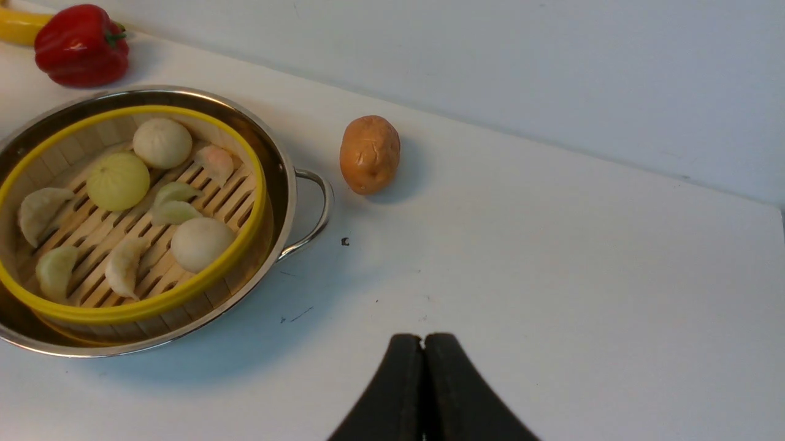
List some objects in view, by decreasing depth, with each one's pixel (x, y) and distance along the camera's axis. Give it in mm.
red bell pepper: [80, 46]; 590 mm
brown potato: [370, 152]; 547 mm
white dumpling: [218, 163]; 526 mm
white dumpling: [160, 143]; 510 mm
white dumpling: [37, 210]; 477 mm
white dumpling: [122, 262]; 456 mm
white dumpling: [54, 269]; 447 mm
white dumpling: [197, 242]; 445 mm
bamboo steamer basket: [172, 297]; 420 mm
metal pot: [19, 326]; 417 mm

